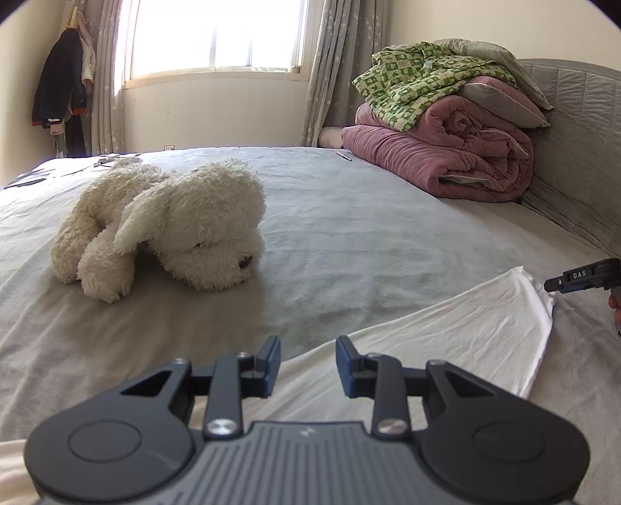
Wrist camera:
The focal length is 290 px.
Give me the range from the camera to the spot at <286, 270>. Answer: 0.320m
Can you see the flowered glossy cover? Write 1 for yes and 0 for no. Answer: 0
